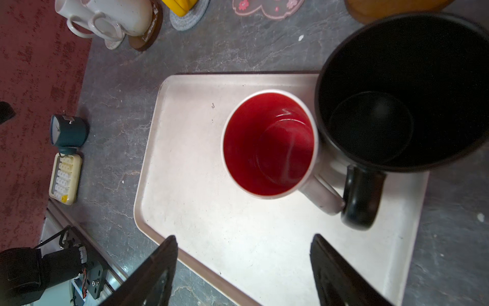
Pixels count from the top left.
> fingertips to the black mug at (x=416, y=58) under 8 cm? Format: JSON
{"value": false}
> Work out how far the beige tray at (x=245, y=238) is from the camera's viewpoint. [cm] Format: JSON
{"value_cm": 22.6}
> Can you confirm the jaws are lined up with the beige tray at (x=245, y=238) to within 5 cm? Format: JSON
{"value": false}
